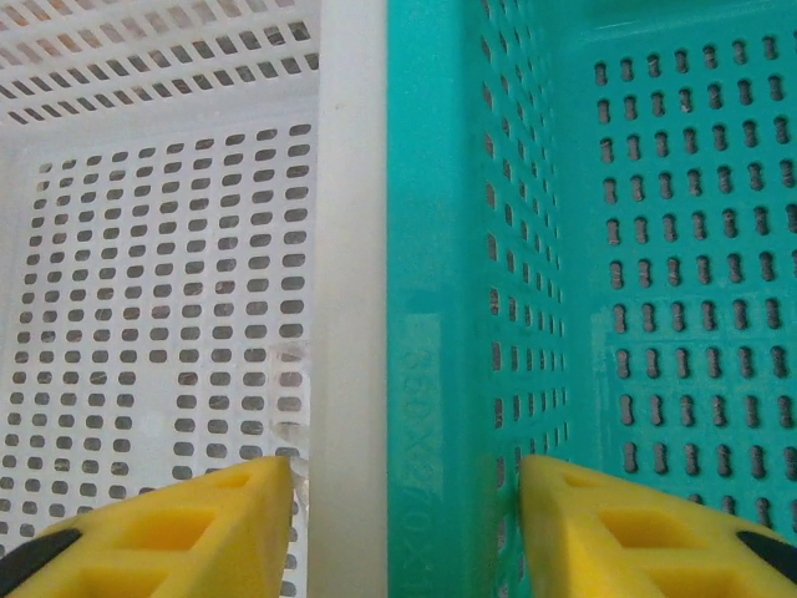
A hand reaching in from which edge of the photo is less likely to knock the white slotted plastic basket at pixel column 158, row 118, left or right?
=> right
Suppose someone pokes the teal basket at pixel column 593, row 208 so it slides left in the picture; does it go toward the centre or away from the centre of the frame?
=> toward the centre
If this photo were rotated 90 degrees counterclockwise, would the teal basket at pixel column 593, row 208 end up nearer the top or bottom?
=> top
